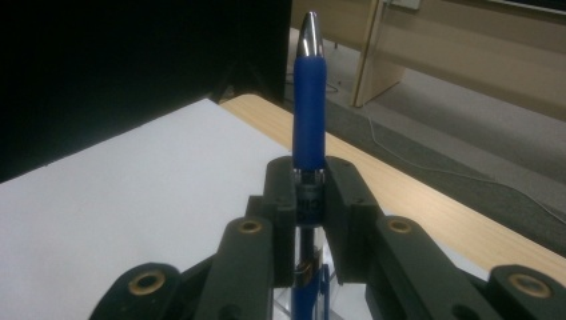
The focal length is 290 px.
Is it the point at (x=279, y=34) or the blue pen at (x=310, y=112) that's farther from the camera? the point at (x=279, y=34)
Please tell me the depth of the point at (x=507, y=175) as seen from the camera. 1387mm
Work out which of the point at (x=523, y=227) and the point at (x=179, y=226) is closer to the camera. the point at (x=179, y=226)
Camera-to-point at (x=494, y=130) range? 1680mm
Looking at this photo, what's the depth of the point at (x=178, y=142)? 416mm
